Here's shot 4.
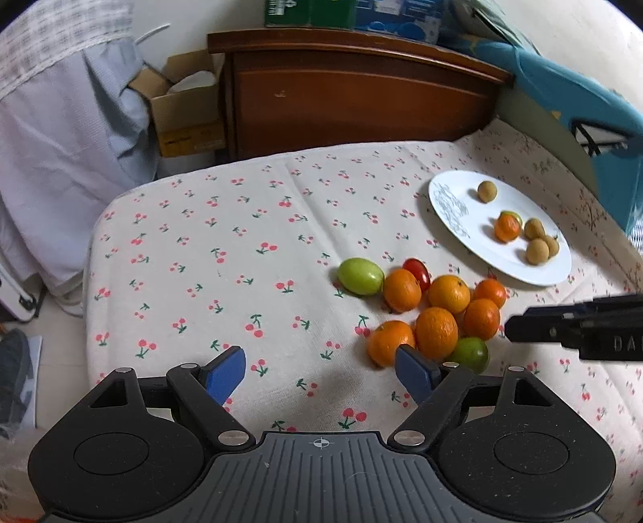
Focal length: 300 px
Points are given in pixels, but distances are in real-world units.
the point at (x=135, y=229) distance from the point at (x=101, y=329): 11.4 centimeters
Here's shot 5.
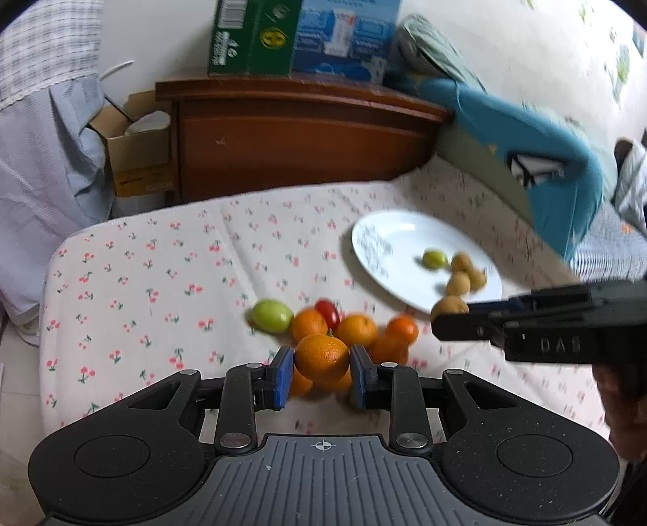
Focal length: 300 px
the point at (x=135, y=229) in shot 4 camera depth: 25.5 centimeters
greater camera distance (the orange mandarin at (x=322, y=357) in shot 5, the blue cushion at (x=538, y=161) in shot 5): The blue cushion
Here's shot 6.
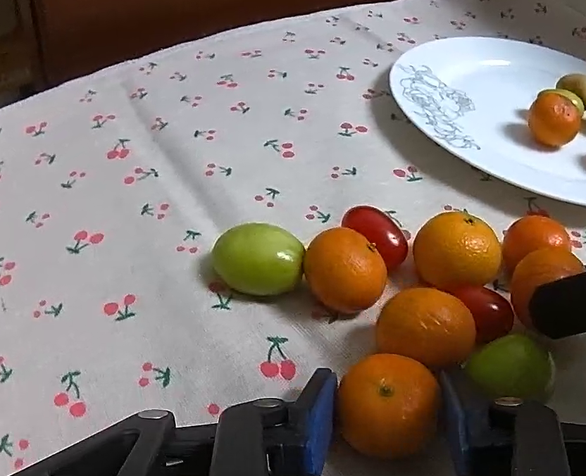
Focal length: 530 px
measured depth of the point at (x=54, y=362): 18.1 centimeters
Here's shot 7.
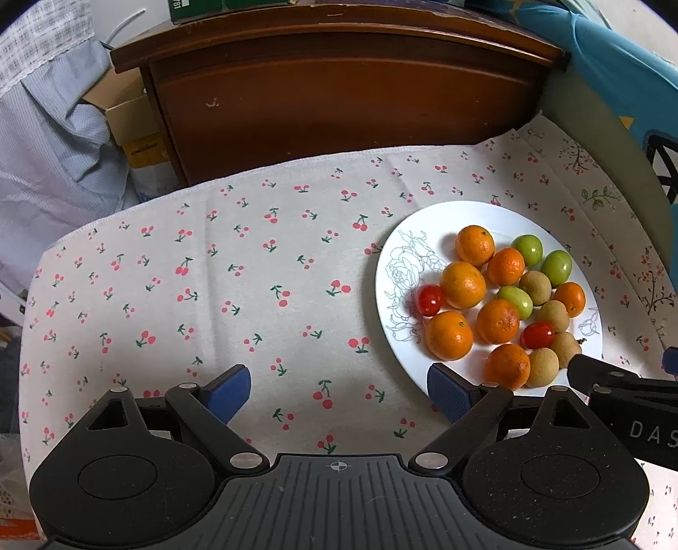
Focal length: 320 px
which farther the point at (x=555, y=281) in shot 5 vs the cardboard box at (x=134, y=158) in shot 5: The cardboard box at (x=134, y=158) in shot 5
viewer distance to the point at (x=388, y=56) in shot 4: 33.1 centimeters
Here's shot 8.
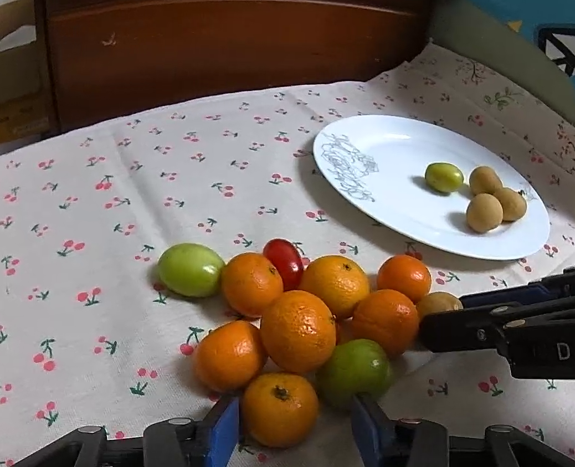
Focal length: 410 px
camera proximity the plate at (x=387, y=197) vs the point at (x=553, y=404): The point at (x=553, y=404)
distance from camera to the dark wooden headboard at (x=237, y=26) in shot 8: 40.2 centimeters
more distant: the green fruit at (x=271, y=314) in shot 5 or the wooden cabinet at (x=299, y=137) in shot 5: The wooden cabinet
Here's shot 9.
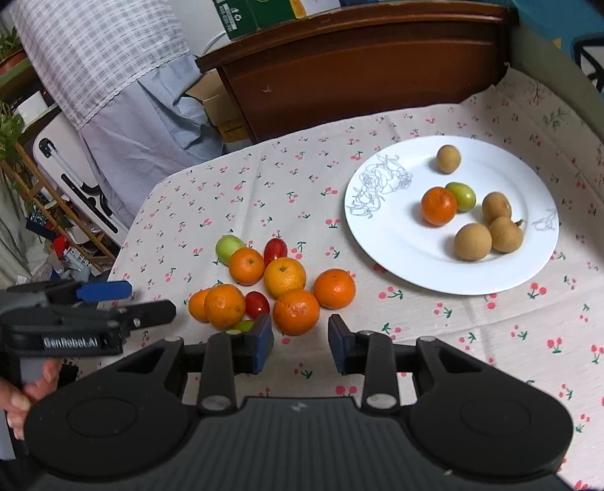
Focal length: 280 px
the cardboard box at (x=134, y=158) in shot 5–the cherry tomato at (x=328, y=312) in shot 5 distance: 48.0 centimeters
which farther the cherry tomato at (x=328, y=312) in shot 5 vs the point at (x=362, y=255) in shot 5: The point at (x=362, y=255) in shot 5
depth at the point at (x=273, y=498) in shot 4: 4.3 centimeters
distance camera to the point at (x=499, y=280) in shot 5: 35.2 centimeters
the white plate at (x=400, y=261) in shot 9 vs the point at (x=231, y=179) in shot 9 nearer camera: The white plate at (x=400, y=261) in shot 9
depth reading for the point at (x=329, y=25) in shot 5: 48.2 centimeters
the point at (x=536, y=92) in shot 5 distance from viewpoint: 84.4 centimeters
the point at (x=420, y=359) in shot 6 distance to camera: 15.7 centimeters
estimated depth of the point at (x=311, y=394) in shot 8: 15.5 centimeters
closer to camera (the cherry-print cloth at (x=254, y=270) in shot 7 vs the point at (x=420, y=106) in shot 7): The cherry-print cloth at (x=254, y=270) in shot 7
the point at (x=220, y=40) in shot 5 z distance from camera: 28.2 centimeters
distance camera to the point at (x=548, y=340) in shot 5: 10.7 centimeters
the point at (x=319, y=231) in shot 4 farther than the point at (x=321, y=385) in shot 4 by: 9.1 centimeters
